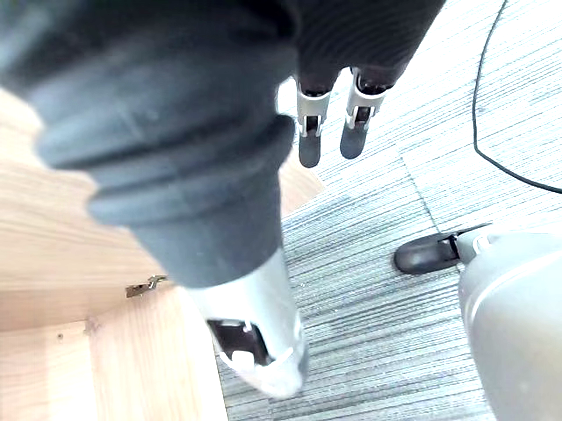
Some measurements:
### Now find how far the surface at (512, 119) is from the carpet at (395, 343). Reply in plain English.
Straight line: 19.4in.

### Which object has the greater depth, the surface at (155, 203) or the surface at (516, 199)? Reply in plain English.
Looks like the surface at (516, 199).

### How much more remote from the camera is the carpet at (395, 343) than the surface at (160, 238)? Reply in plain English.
About 18.0in.

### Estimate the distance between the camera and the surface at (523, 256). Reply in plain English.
4.6in.

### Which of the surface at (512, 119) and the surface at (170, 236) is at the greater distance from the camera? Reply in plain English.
That would be the surface at (512, 119).

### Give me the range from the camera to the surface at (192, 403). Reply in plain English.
23.6in, roughly.

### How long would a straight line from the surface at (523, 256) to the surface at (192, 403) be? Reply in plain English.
About 27.1in apart.

